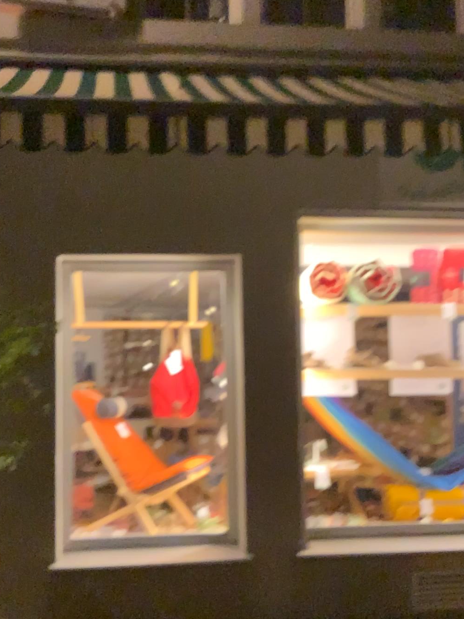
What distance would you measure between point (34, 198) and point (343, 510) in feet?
8.52

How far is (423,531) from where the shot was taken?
14.7ft

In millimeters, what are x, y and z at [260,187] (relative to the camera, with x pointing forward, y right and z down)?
(4482, 168, -728)

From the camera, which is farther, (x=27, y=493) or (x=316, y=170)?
(x=316, y=170)

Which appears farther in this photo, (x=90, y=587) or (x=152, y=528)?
(x=152, y=528)

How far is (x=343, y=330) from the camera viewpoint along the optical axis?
4.99m

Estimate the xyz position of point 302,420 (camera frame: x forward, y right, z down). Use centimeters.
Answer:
(442, 41, 65)

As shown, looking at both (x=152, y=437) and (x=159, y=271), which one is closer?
(x=159, y=271)

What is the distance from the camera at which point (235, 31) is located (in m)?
4.49

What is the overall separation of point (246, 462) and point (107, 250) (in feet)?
5.00

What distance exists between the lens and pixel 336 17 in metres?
4.78

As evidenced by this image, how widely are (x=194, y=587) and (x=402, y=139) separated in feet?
8.86

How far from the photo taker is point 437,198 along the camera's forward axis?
471 cm

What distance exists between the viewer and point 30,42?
4.34 metres

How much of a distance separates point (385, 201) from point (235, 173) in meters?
0.95

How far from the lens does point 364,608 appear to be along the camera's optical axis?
4.40 m

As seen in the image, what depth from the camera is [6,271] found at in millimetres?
4228

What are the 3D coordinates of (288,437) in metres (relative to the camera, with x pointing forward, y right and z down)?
(4.47, 0.33, 0.76)

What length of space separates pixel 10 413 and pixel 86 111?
6.04 ft

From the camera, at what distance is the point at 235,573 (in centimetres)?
432

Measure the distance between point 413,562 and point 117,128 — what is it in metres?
3.01
